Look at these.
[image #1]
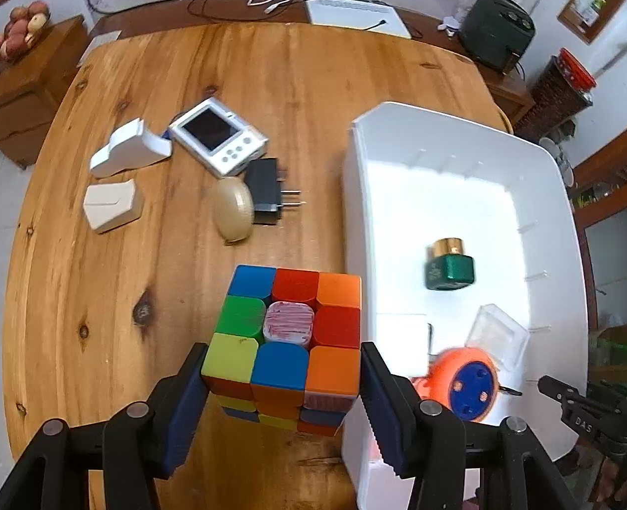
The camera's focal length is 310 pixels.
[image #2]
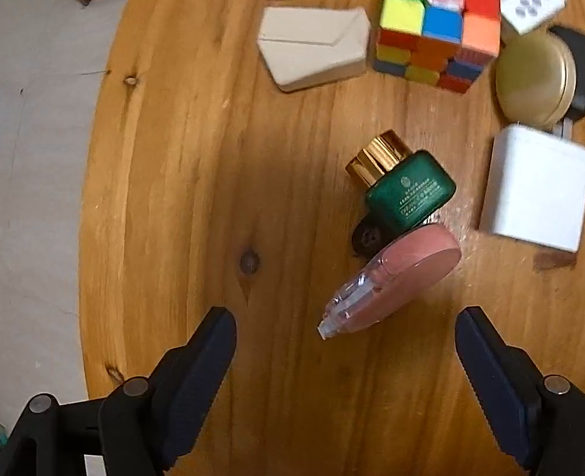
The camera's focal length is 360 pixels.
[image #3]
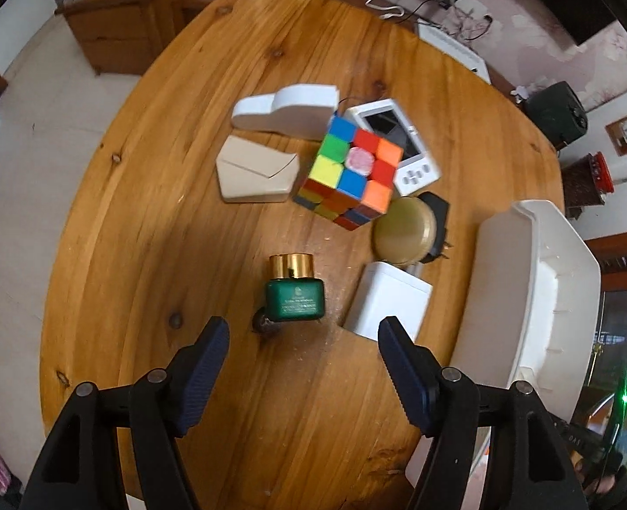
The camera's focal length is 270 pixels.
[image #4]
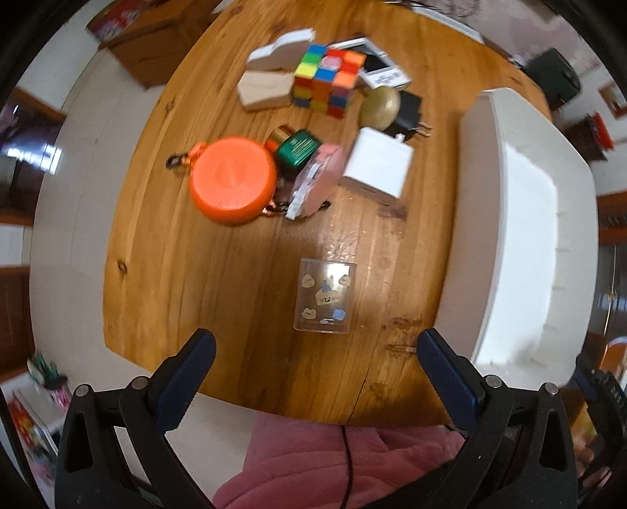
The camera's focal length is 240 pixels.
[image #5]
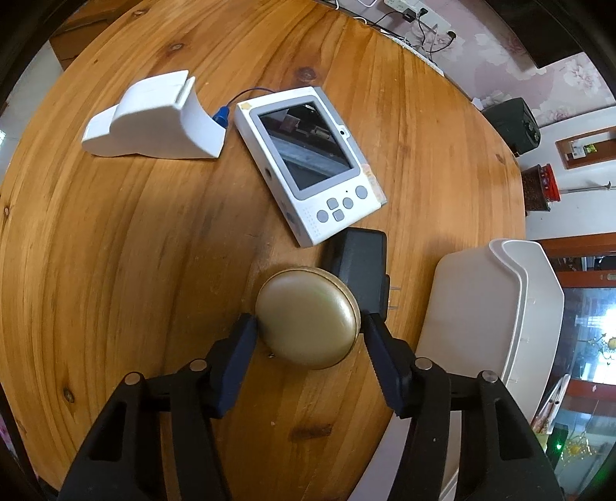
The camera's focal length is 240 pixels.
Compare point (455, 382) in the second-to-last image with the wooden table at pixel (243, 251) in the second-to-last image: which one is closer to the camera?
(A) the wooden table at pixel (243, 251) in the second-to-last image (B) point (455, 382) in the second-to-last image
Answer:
B
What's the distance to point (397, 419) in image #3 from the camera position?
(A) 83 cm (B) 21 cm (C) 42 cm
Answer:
B
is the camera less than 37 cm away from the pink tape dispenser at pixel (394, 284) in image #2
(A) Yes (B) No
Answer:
A
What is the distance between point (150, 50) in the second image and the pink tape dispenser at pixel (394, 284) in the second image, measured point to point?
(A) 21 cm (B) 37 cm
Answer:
A
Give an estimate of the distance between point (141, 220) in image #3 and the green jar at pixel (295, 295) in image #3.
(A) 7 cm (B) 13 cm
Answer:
B
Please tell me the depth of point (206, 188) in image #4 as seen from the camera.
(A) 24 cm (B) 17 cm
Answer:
B
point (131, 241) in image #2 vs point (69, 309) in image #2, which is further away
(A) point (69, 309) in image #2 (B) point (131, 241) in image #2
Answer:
A
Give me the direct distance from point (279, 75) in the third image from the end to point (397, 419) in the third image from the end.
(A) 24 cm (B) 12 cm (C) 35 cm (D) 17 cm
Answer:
C
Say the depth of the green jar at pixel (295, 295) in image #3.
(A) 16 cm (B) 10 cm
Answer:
A
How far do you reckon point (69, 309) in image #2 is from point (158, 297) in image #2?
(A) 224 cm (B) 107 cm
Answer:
B
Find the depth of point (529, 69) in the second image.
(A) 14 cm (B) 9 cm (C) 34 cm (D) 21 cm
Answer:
A
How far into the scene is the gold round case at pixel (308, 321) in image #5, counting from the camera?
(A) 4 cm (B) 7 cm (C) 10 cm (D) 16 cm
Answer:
C
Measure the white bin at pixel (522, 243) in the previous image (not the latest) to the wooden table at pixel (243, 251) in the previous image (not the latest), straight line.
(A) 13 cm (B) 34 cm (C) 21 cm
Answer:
B
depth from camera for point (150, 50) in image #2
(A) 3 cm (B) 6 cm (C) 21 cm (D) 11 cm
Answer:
C
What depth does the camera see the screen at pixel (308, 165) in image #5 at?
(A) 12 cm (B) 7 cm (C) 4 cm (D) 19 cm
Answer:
A
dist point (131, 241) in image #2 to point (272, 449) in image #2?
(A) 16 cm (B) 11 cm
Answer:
A
